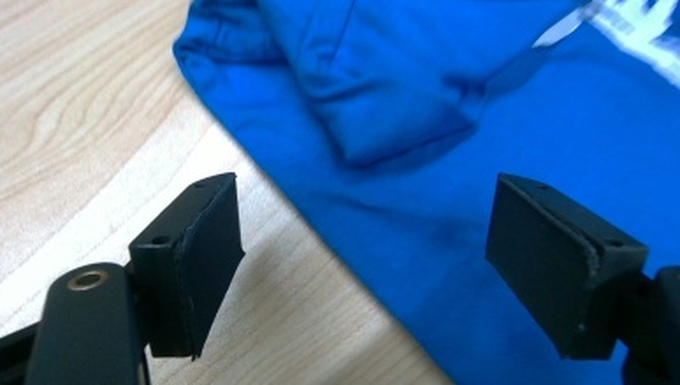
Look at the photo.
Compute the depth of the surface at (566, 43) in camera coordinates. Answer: Measured from the camera, the surface at (566, 43) is 144 mm away.
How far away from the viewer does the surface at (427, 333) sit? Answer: The range from the camera to the surface at (427, 333) is 105 mm.
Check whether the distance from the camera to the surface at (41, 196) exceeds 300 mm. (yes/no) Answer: No
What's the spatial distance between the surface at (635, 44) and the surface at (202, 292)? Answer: As the crow flies, the surface at (635, 44) to the surface at (202, 292) is 173 mm.
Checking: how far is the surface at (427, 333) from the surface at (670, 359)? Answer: Measured in 3D, the distance from the surface at (427, 333) to the surface at (670, 359) is 58 mm.
